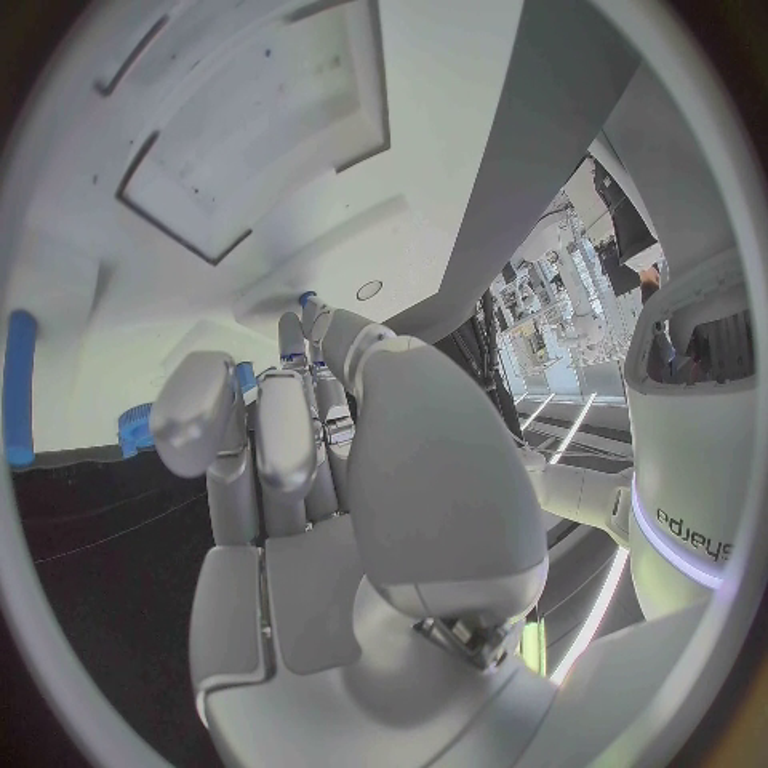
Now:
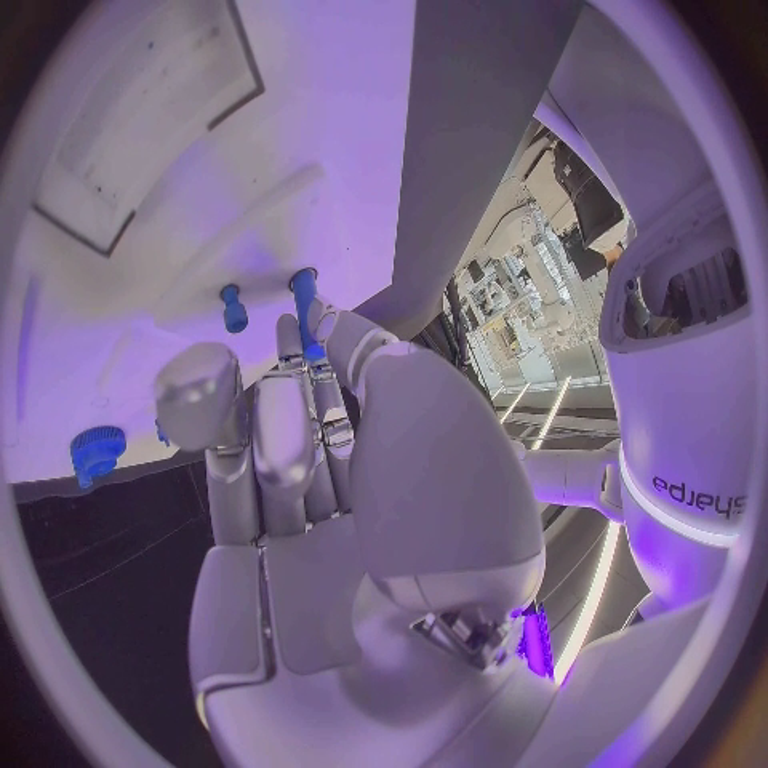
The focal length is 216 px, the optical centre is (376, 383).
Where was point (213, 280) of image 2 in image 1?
[293, 286]
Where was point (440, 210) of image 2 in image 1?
[492, 233]
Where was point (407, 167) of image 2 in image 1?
[472, 201]
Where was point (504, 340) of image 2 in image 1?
[532, 345]
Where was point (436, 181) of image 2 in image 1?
[492, 211]
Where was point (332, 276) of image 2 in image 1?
[394, 287]
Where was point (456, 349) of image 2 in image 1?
[486, 353]
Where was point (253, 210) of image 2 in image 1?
[343, 232]
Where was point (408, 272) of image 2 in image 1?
[454, 283]
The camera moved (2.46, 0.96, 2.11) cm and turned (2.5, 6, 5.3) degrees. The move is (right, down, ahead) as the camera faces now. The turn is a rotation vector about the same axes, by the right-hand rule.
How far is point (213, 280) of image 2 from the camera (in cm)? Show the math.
Match in image 1: (293, 286)
Lens distortion: too large to triangulate
Estimated depth ≈ 9.3 cm
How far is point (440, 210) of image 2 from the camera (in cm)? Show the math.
Match in image 1: (492, 233)
Lens distortion: too large to triangulate
Estimated depth ≈ 17.5 cm
